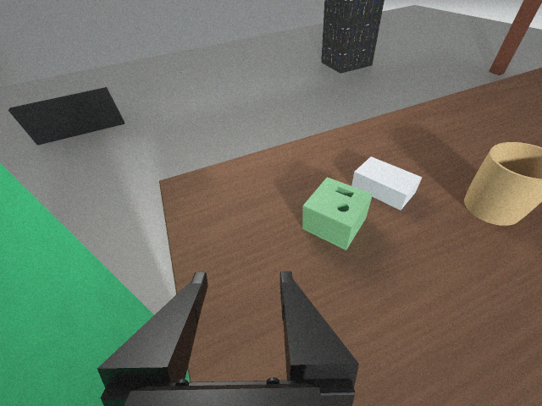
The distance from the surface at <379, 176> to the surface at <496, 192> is 13.5 cm.
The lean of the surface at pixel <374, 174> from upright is 89 deg.
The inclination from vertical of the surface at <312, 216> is 0 deg.
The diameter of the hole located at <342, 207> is 1.5 cm.
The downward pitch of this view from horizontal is 46 deg.
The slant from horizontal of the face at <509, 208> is 87 deg.
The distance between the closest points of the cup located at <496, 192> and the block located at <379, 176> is 6.1 cm.
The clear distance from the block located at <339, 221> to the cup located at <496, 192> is 13.9 cm.
